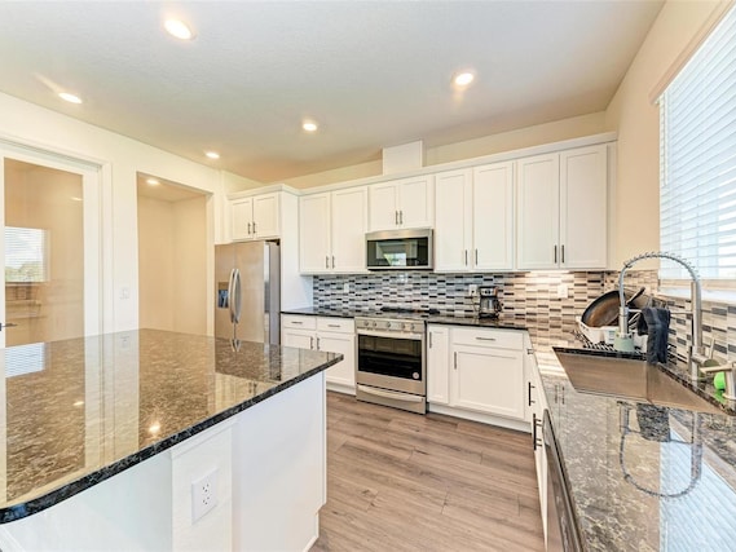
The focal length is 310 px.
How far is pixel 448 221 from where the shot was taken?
2990 millimetres

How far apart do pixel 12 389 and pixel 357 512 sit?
157cm

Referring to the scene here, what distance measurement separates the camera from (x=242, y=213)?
3.94 m

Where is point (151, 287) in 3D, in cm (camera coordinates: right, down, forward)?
(-346, 19, 497)

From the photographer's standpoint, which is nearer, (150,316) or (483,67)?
(483,67)

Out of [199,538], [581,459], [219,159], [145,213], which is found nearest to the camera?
[581,459]

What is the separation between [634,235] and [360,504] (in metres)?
2.38

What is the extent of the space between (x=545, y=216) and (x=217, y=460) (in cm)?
278

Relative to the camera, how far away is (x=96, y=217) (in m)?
2.89

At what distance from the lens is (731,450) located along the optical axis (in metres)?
0.71

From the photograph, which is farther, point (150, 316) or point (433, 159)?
point (150, 316)

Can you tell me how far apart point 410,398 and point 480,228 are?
1692 millimetres

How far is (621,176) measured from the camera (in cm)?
228

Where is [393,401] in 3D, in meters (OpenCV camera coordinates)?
(0.25, 1.20, 2.97)

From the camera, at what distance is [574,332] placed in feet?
7.59

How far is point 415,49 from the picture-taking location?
1.92 m

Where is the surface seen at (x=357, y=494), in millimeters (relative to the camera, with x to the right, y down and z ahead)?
(-61, 1269, 1804)

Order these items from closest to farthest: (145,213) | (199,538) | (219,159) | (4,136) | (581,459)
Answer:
(581,459)
(199,538)
(4,136)
(219,159)
(145,213)

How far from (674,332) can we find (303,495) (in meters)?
1.88

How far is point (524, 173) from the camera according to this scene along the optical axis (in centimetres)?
266

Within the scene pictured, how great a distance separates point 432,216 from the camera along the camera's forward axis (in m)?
3.05

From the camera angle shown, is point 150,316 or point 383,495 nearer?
point 383,495

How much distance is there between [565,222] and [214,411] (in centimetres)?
278
